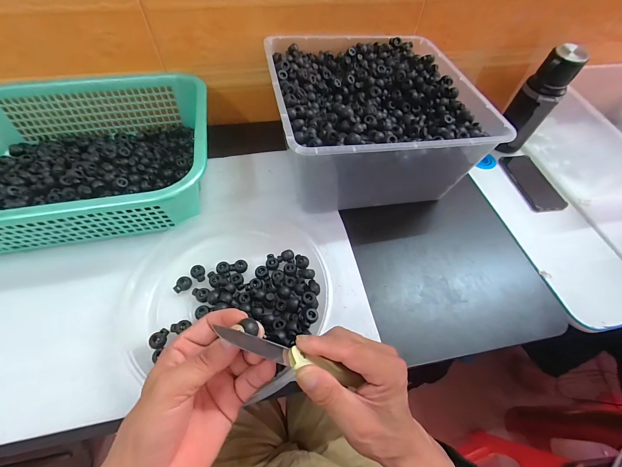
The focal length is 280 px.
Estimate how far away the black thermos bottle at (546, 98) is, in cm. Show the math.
Edges: (581, 46), (495, 149)
Actual size ≈ 29.8 cm
Size in pixels = √((581 - 495)² + (149 - 46)²) = 134 px
Depth = focal length × actual size / size in pixels = 280 × 29.8 / 134 = 62.3 cm
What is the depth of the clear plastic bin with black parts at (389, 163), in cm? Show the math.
Edges: (283, 128), (514, 129)
Actual size ≈ 38.6 cm
Size in pixels = √((514 - 283)² + (129 - 128)²) = 231 px
Depth = focal length × actual size / size in pixels = 280 × 38.6 / 231 = 46.8 cm
